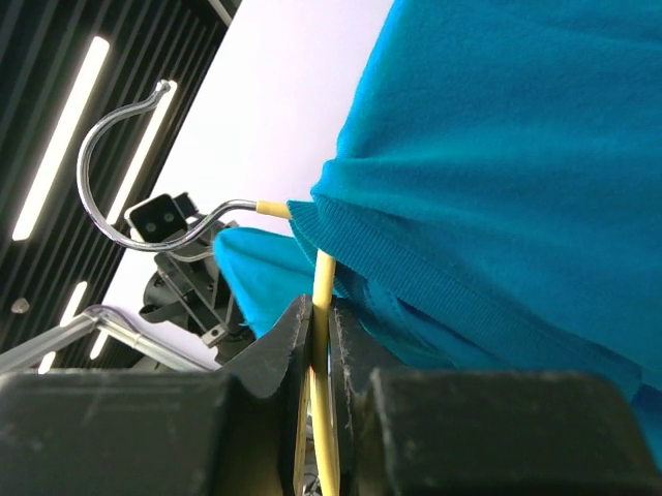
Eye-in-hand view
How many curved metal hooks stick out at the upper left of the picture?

One hook

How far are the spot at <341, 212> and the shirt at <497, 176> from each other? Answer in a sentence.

The spot at <341, 212> and the shirt at <497, 176> are 0.052 m apart.

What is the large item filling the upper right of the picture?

It is a piece of blue fabric that looks like a garment.

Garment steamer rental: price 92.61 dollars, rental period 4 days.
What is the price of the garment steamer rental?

The garment steamer rental costs 92.61 dollars.

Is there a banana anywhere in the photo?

No, there is no banana in the photo.

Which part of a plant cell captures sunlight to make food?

The chloroplast

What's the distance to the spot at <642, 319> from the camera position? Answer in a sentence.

The camera depth at the spot at <642, 319> is 0.128 m.

